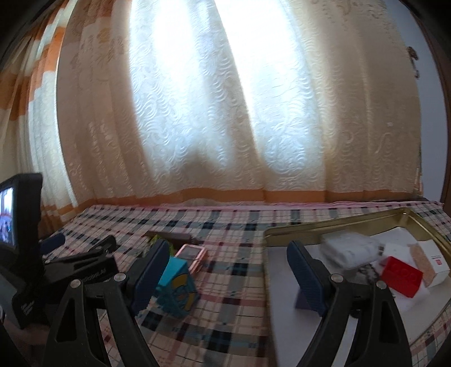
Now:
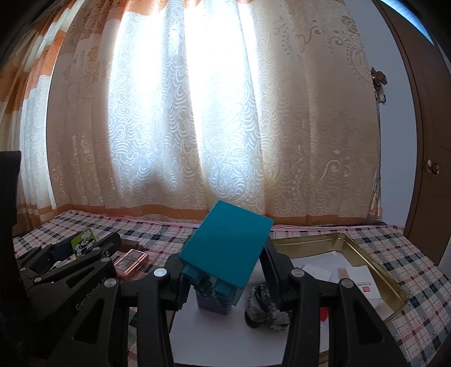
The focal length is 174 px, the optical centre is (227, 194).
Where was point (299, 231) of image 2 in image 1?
[360, 208]
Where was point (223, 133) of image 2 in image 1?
[280, 100]
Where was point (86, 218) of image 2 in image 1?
[114, 212]
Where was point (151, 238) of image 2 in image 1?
[202, 227]
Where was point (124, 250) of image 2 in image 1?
[176, 247]
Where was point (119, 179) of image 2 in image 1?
[152, 162]
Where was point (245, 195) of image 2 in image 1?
[307, 170]
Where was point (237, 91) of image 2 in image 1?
[290, 55]
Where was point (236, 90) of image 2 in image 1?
[288, 55]
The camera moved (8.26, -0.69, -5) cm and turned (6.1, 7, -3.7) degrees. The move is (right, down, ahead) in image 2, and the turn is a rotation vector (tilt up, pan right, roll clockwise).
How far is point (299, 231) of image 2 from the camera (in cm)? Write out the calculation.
Same point in image 1: (360, 208)
Lens distortion: too large to triangulate
Depth ~ 37.6 cm
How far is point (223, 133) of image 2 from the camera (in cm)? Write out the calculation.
Same point in image 1: (280, 100)
Lens distortion: too large to triangulate
Depth ~ 36.0 cm
